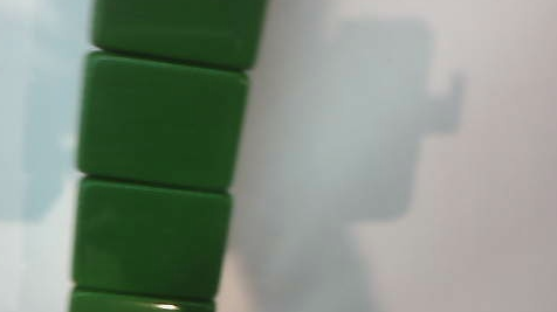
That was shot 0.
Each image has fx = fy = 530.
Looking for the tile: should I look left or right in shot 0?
left
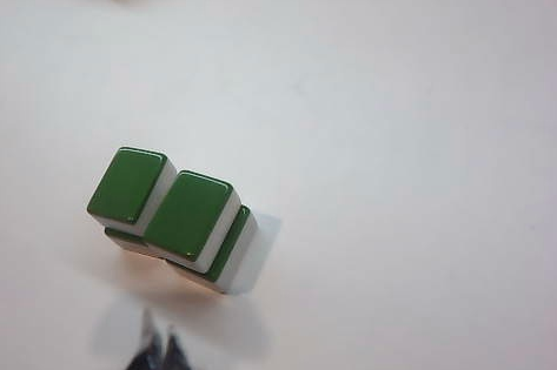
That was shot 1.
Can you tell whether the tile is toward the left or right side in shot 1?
left
